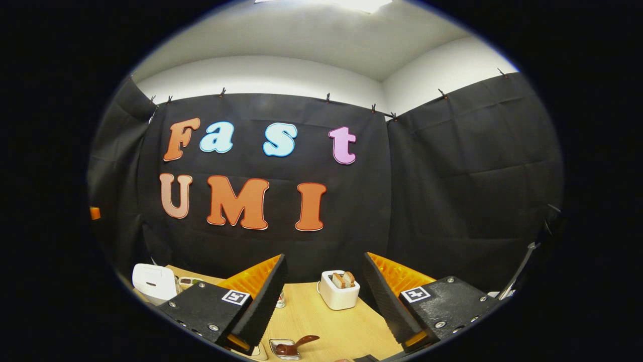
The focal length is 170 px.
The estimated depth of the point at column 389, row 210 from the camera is 100.4 centimetres.
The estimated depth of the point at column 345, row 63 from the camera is 147.4 centimetres.
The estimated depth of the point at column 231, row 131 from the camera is 79.9 centimetres.
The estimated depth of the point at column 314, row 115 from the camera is 95.4 centimetres.
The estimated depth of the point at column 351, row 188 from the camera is 96.0 centimetres.
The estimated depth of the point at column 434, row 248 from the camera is 63.9 centimetres.
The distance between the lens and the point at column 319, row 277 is 86.1 centimetres.
